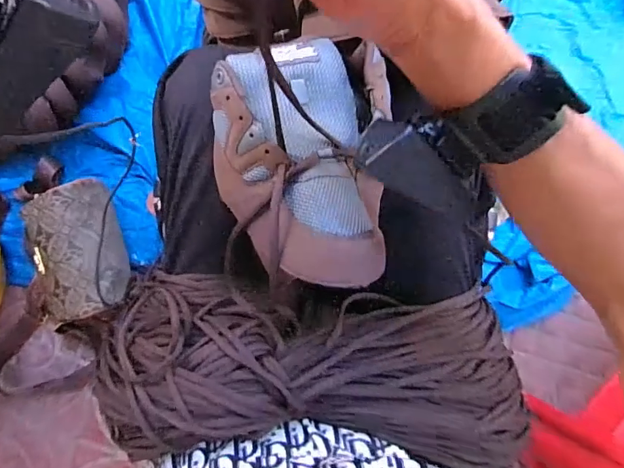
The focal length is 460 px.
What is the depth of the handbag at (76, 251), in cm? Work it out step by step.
Edges: (60, 184), (97, 315)
True size ≈ 22.0 cm
Apparent size = sqrt((97 - 60)^2 + (315 - 184)^2) = 136 px
Depth = focal length * true size / apparent size = 460 * 22.0 / 136 = 74.4 cm
